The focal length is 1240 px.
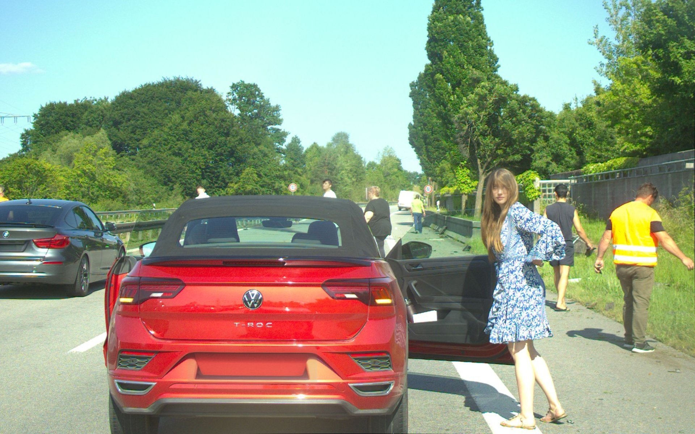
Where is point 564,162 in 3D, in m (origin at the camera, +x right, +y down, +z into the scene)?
(9.22, -2.09, 52.20)

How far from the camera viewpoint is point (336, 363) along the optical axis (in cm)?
676

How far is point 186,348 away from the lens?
6.89 meters

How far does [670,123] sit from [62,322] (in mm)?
23659

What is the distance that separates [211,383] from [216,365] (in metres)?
0.10

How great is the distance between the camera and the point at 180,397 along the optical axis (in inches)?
268

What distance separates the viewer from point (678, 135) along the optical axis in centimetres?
3301

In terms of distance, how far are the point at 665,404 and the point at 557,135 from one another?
4500 cm

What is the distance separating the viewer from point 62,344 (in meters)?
12.9

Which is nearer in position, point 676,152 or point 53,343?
point 53,343

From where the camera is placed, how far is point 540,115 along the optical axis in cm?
5343

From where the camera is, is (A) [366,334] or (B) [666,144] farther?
(B) [666,144]

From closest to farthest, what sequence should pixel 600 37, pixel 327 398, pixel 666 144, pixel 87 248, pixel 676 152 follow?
pixel 327 398 < pixel 87 248 < pixel 676 152 < pixel 666 144 < pixel 600 37

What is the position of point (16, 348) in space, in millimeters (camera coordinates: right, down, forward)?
(-3269, 1347, 12353)

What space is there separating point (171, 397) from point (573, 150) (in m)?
46.0

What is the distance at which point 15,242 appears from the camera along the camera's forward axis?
18011 millimetres

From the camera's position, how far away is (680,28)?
98.6 ft

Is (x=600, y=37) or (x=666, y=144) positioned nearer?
(x=666, y=144)

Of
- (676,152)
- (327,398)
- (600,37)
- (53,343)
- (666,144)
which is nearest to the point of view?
(327,398)

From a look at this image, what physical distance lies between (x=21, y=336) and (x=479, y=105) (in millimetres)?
51509

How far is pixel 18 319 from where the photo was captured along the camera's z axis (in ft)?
50.1

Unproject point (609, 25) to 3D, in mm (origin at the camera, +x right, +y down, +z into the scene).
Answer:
(9262, -6517, 43568)

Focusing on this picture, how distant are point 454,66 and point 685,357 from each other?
52.7 meters
